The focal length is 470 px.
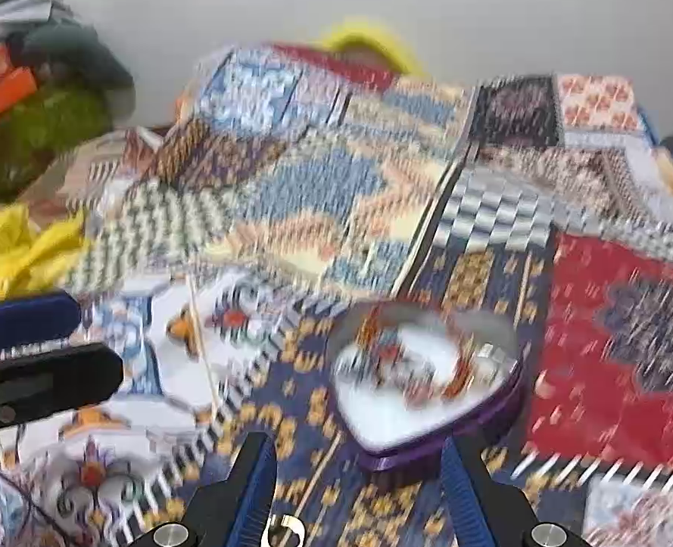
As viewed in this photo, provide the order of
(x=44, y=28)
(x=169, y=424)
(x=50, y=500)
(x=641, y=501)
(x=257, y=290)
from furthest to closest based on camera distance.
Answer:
(x=44, y=28), (x=257, y=290), (x=169, y=424), (x=50, y=500), (x=641, y=501)

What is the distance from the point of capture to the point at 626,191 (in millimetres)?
470

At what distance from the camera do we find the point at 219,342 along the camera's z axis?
11.25 inches

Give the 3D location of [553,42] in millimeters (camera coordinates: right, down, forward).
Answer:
(633, -713, 1173)

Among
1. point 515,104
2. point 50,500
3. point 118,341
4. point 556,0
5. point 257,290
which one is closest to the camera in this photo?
point 50,500

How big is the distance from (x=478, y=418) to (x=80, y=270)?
0.458 meters

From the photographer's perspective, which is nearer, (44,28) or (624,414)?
(624,414)

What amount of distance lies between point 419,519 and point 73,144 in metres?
1.783

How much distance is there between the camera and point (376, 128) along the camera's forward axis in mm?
603

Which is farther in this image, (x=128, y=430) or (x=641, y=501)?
(x=128, y=430)

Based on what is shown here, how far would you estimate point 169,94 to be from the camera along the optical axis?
1.624 m

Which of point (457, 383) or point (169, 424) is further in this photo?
point (169, 424)

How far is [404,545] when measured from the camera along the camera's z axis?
0.558 ft

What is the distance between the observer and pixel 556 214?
35.2 cm

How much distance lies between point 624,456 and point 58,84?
1.852 m

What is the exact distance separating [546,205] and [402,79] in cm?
52.3

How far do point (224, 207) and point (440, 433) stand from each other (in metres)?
0.327

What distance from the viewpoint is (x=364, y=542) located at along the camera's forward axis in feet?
0.573

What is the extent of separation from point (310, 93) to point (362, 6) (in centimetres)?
84.6

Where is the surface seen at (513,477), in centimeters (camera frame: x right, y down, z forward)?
(7.8, 8.9, 18.1)

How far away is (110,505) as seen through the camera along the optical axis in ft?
0.590

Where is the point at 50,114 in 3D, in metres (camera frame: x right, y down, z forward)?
(-1.015, -0.598, 1.380)

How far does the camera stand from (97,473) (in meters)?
0.190
